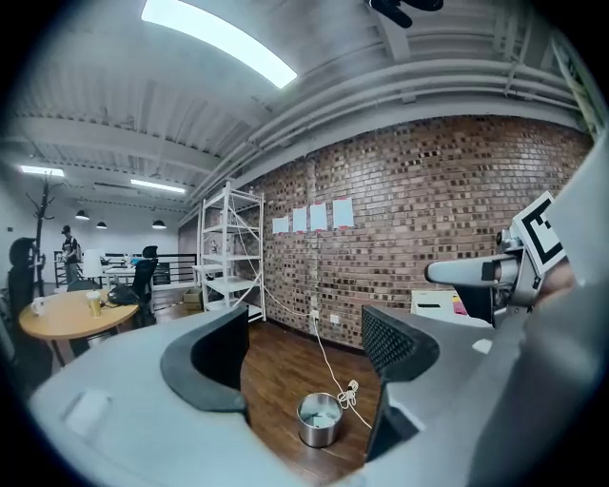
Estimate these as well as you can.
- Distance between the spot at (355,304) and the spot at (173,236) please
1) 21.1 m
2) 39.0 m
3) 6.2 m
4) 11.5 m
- 3
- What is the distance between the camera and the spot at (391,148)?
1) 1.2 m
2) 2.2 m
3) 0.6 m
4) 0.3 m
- 1
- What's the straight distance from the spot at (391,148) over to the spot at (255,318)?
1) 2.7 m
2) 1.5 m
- 1
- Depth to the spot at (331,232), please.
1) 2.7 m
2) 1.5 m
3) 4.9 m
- 2
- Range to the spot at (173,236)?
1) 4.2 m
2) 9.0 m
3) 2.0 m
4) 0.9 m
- 1
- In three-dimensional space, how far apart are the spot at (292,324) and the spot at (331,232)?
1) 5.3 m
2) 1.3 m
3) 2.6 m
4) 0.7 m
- 2
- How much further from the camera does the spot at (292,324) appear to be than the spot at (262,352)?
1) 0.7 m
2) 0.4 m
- 2
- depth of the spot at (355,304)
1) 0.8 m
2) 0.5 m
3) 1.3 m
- 3
